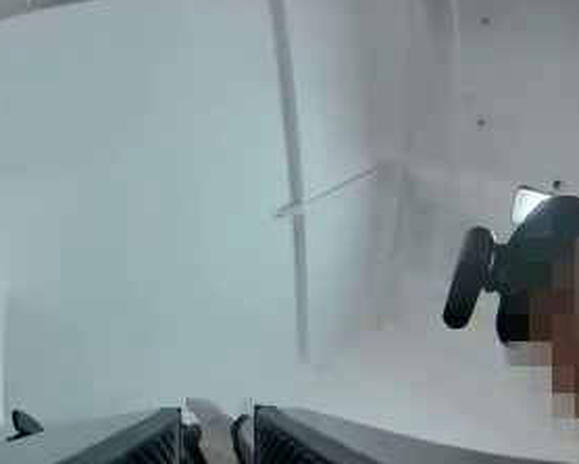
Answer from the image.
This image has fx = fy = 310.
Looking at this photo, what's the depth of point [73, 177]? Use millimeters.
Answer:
918 millimeters.
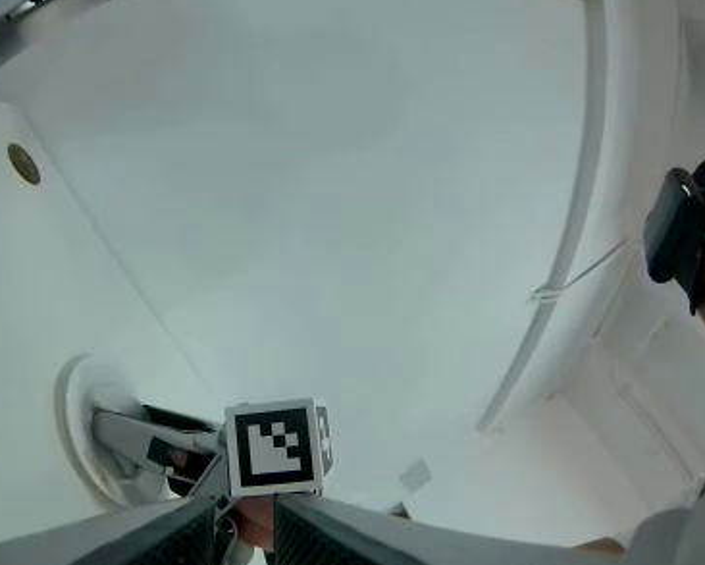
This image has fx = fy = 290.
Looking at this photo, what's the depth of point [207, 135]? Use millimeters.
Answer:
407 millimeters.
